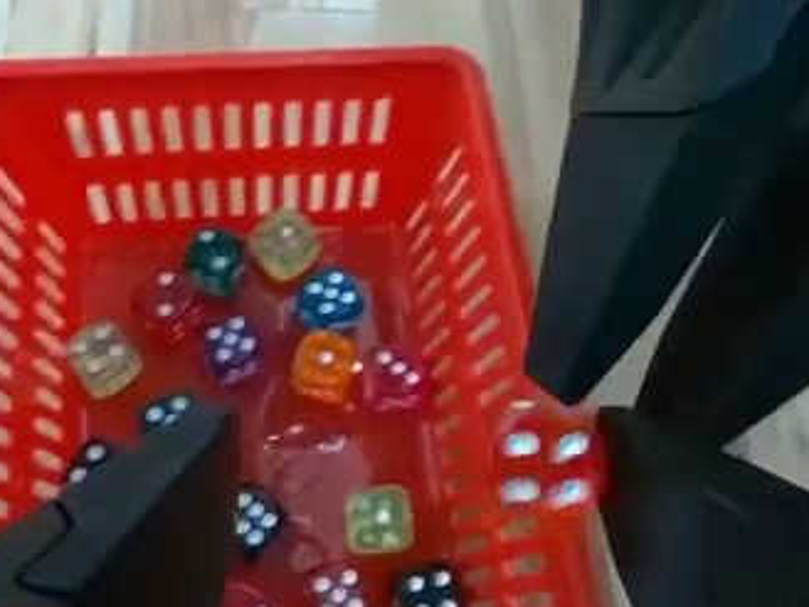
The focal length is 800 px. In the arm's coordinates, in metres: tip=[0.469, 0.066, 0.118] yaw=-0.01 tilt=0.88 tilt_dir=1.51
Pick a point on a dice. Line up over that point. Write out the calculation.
Dice: pixel (427, 600)
Where the gripper would land: (372, 584)
Error right in the picture ≈ 0.012 m
Error up in the picture ≈ -0.004 m
Picture right, in the arm's axes = (cos(yaw), sin(yaw)) = (cos(-0.01), sin(-0.01)) = (1.000, -0.010)
Picture up, in the arm's axes = (-sin(yaw), cos(yaw)) = (0.010, 1.000)
Move = error right * picture right + error up * picture up = 0.012 * (1.000, -0.010) + (-0.004) * (0.010, 1.000) = (0.012, -0.004) m
New position = tip + move = (0.469, 0.066) + (0.012, -0.004) = (0.481, 0.062) m
Length of the move = sqrt(0.012^2 + (-0.004)^2) = 0.013 m
Lined up before the move (within 0.02 m)? 0.013 < 0.02, so yes
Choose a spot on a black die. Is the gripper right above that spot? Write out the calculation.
Black die: pixel (257, 514)
Where the gripper would land: (372, 584)
Error right in the picture ≈ -0.026 m
Error up in the picture ≈ 0.014 m
Picture right, in the arm's axes = (cos(yaw), sin(yaw)) = (cos(-0.01), sin(-0.01)) = (1.000, -0.010)
Picture up, in the arm's axes = (-sin(yaw), cos(yaw)) = (0.010, 1.000)
Move = error right * picture right + error up * picture up = -0.026 * (1.000, -0.010) + 0.014 * (0.010, 1.000) = (-0.026, 0.014) m
New position = tip + move = (0.469, 0.066) + (-0.026, 0.014) = (0.443, 0.080) m
Length of the move = sqrt((-0.026)^2 + 0.014^2) = 0.030 m
Lined up (within 0.02 m)? 0.030 >= 0.02, so no
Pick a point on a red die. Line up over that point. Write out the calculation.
Red die: pixel (395, 376)
Where the gripper would land: (372, 584)
Error right in the picture ≈ 0.006 m
Error up in the picture ≈ 0.048 m
Picture right, in the arm's axes = (cos(yaw), sin(yaw)) = (cos(-0.01), sin(-0.01)) = (1.000, -0.010)
Picture up, in the arm's axes = (-sin(yaw), cos(yaw)) = (0.010, 1.000)
Move = error right * picture right + error up * picture up = 0.006 * (1.000, -0.010) + 0.048 * (0.010, 1.000) = (0.006, 0.048) m
New position = tip + move = (0.469, 0.066) + (0.006, 0.048) = (0.475, 0.114) m
Length of the move = sqrt(0.006^2 + 0.048^2) = 0.048 m
Lined up before the move (within 0.02 m)? 0.048 >= 0.02, so no
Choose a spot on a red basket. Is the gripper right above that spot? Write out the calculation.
Red basket: pixel (131, 149)
Where the gripper would land: (372, 584)
Error right in the picture ≈ -0.059 m
Error up in the picture ≈ 0.090 m
Picture right, in the arm's axes = (cos(yaw), sin(yaw)) = (cos(-0.01), sin(-0.01)) = (1.000, -0.010)
Picture up, in the arm's axes = (-sin(yaw), cos(yaw)) = (0.010, 1.000)
Move = error right * picture right + error up * picture up = -0.059 * (1.000, -0.010) + 0.090 * (0.010, 1.000) = (-0.058, 0.091) m
New position = tip + move = (0.469, 0.066) + (-0.058, 0.091) = (0.411, 0.157) m
Length of the move = sqrt((-0.058)^2 + 0.091^2) = 0.108 m
Lined up (within 0.02 m)? 0.108 >= 0.02, so no
